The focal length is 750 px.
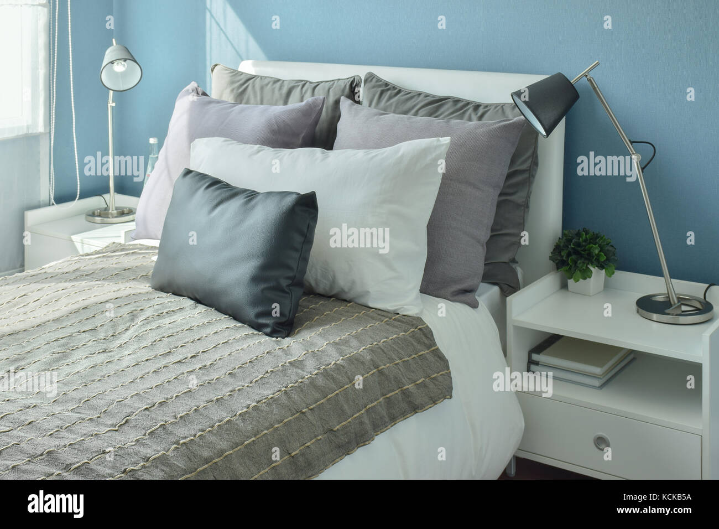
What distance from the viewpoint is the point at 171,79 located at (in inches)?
122

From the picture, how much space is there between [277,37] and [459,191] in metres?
1.21

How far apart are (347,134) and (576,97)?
615 mm

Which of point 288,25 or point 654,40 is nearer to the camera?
point 654,40

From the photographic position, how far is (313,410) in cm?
139

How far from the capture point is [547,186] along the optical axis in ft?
7.06

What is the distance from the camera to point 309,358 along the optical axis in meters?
1.52

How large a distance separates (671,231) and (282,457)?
1.36 metres

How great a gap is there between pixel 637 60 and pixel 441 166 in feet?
2.31

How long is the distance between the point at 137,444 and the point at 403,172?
897mm

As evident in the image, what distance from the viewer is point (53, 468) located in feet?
3.68

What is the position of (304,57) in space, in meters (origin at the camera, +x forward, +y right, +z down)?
(2.72, -0.20, -0.75)

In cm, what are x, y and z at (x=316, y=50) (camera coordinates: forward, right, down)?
(268, -16, -76)

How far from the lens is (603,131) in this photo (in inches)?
85.0

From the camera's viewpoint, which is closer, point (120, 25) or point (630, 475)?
point (630, 475)

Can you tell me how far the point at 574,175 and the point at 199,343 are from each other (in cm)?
126

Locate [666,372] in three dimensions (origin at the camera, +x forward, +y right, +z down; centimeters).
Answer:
(205, 84, 29)

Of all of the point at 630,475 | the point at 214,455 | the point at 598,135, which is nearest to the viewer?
the point at 214,455

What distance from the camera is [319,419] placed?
139 centimetres

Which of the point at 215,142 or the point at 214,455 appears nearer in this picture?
the point at 214,455

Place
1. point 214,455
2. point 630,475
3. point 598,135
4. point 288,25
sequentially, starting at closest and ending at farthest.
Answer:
point 214,455 → point 630,475 → point 598,135 → point 288,25

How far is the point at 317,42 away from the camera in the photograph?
267 cm

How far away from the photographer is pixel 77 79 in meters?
3.09
